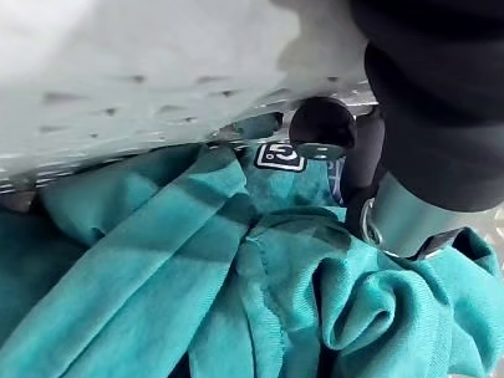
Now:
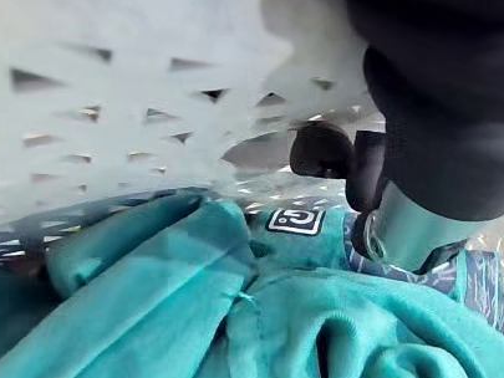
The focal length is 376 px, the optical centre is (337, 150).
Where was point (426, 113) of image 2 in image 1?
on the gripper
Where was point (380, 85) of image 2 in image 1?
on the gripper
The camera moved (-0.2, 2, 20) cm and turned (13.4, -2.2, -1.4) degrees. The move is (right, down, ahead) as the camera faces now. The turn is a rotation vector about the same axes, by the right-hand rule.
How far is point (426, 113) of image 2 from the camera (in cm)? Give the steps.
Same point in image 1: it moves with the camera, so can't triangulate
Depth ≈ 6.6 cm
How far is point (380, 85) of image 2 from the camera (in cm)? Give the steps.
Same point in image 1: it moves with the camera, so can't triangulate
Depth ≈ 6.9 cm
